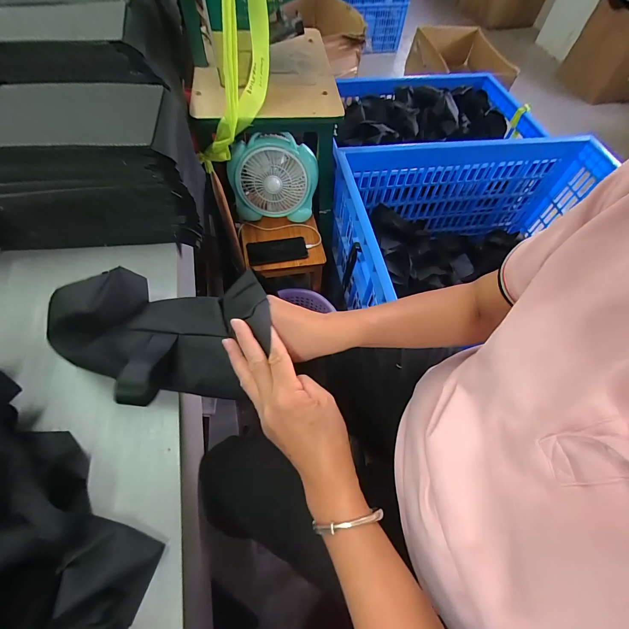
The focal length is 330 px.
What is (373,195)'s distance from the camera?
1.025 m

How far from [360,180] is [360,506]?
958 mm

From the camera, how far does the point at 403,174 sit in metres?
1.028

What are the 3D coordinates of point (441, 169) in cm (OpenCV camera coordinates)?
(40.0, -45.6, 103.0)

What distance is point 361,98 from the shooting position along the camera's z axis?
4.318ft

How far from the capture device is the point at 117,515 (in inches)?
13.13

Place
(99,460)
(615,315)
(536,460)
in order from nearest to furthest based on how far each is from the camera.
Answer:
(615,315), (536,460), (99,460)

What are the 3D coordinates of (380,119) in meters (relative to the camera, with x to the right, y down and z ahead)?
(0.254, -0.743, 1.248)

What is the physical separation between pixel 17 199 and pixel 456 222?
1.242 m

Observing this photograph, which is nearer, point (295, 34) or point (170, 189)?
point (170, 189)

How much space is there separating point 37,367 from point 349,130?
1.102 metres

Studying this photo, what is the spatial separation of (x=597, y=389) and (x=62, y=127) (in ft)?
2.392

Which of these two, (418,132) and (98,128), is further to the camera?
(418,132)

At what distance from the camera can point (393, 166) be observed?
1.007 metres

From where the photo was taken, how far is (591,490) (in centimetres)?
18.4

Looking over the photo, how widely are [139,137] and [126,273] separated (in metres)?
0.283

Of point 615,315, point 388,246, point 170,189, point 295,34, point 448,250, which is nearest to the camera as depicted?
point 615,315

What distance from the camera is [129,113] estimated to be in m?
0.499

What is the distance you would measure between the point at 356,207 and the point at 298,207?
0.190 m

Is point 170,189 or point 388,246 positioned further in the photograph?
point 388,246

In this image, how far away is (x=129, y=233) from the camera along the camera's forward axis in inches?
19.56

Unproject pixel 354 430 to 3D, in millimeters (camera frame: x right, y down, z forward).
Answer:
(66, 191, 535)

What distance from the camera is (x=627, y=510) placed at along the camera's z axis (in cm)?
16.6
